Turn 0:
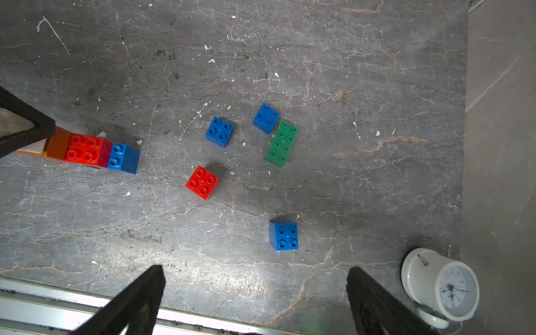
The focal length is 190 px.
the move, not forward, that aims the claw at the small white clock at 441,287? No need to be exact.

26cm to the right, 17cm down.

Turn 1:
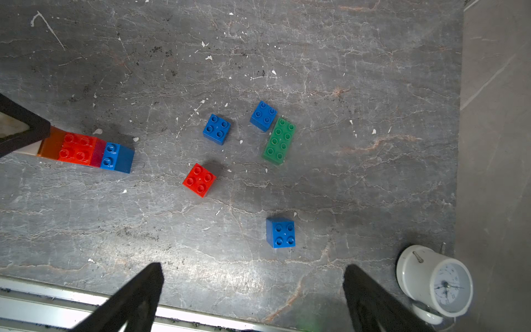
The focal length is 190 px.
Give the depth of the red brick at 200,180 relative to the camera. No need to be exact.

25cm.

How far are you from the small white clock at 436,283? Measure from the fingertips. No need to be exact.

33cm.

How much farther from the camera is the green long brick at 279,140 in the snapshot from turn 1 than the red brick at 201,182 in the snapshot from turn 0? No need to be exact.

4cm.

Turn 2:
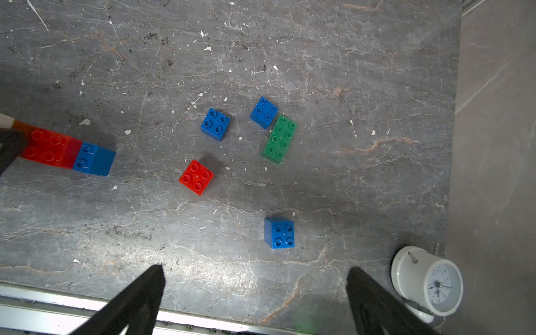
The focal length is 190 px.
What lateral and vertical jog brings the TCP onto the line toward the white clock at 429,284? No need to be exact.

25cm to the right, 18cm down.

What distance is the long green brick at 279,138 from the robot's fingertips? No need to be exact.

21cm.

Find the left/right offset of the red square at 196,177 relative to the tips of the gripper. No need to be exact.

8cm to the left.

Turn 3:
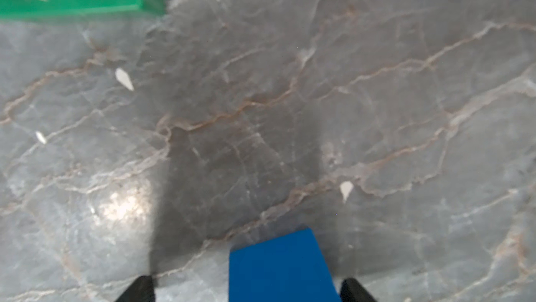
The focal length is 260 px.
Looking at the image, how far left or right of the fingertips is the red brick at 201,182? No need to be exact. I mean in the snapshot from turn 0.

8cm to the left.

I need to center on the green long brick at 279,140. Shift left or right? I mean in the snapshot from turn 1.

Right.

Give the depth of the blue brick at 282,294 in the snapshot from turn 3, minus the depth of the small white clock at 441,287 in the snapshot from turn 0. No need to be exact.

-19cm.

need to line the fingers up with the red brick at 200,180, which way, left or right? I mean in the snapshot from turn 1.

Left.

